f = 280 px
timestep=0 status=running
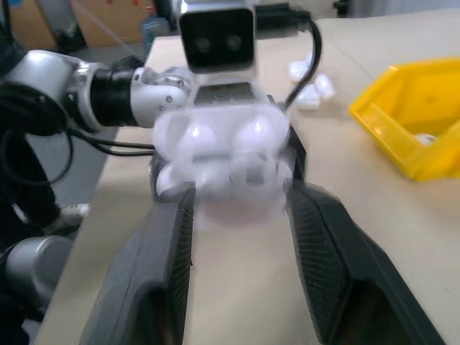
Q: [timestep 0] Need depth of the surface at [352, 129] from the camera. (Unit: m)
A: The distance from the camera to the surface at [352, 129] is 0.350 metres.
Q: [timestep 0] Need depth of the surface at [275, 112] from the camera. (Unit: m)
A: The distance from the camera to the surface at [275, 112] is 0.112 metres.
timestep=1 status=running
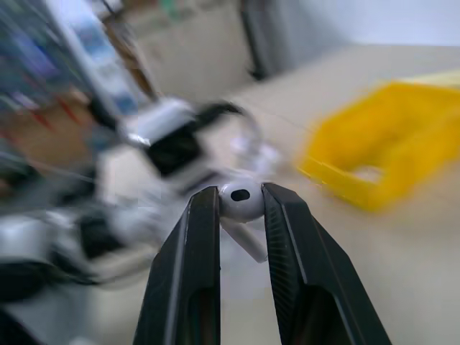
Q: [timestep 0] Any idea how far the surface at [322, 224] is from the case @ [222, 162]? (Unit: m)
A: The 3D distance between the surface at [322, 224] and the case @ [222, 162] comes to 0.051 metres.
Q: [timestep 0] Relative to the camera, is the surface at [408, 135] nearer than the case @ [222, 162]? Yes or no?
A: no
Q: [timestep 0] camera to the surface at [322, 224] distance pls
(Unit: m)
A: The estimated depth of the surface at [322, 224] from the camera is 0.069 metres.
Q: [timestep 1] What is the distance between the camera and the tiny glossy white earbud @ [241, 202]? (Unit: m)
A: From the lens, the tiny glossy white earbud @ [241, 202] is about 0.096 metres away.
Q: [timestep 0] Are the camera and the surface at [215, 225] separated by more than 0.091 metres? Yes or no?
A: yes
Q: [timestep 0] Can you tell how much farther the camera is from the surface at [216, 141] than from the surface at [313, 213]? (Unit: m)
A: Depth-wise, the surface at [216, 141] exceeds the surface at [313, 213] by 0.036 metres.
